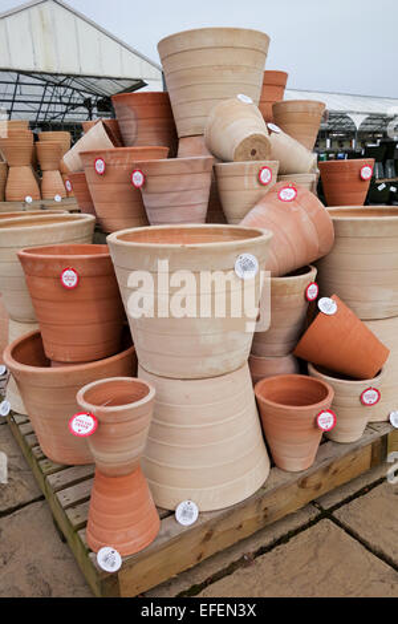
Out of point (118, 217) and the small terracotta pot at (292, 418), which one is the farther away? point (118, 217)
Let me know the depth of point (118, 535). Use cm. 135.7 cm
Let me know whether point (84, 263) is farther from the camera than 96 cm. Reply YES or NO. YES
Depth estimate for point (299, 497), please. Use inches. 64.7 in
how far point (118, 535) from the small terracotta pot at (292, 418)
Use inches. 20.6 in
